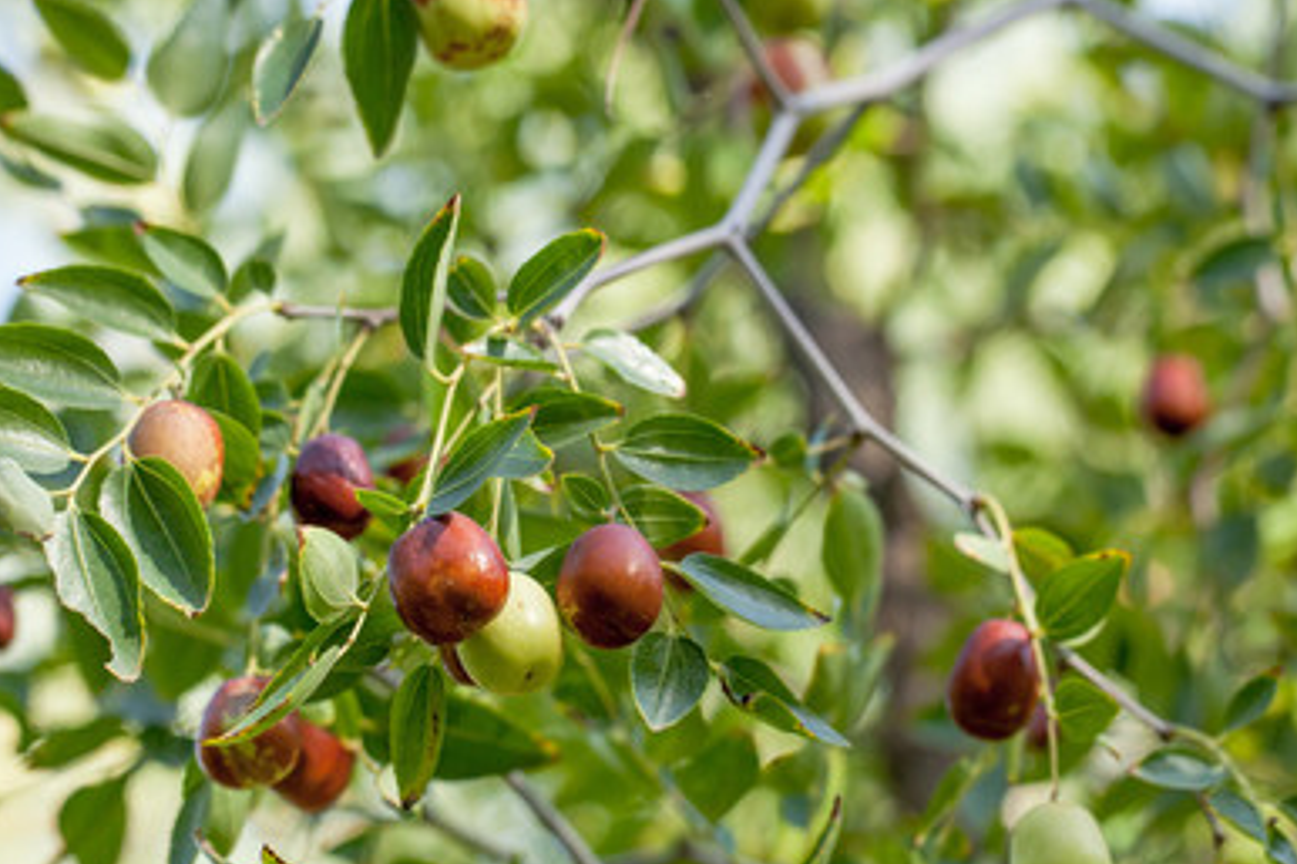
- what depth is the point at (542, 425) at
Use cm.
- 46.2 cm
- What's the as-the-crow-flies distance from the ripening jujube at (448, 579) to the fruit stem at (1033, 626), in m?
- 0.133 m
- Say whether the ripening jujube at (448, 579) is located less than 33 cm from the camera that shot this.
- nope
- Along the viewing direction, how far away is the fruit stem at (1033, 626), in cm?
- 50.3 cm
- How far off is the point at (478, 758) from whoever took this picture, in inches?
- 21.4 in
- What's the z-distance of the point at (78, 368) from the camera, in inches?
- 18.6 in
